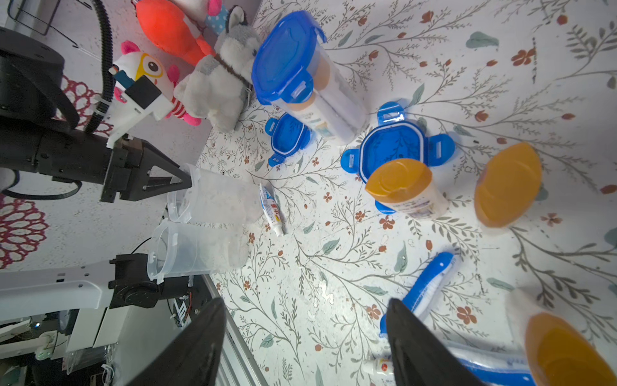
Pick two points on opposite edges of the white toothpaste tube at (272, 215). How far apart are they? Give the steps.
Actual size ≈ 9.0 cm
Edges: (263, 187), (279, 236)
Apparent size = √((279 - 263)² + (236 - 187)²) = 52 px
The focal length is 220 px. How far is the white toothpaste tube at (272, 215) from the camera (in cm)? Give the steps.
Distance = focal length × actual size / apparent size = 220 × 9.0 / 52 = 38.1 cm
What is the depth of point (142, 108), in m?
0.259
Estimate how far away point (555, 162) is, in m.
0.183
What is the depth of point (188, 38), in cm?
51.9
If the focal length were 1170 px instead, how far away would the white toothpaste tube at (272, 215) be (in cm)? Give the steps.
Distance = focal length × actual size / apparent size = 1170 × 9.0 / 52 = 202.5 cm
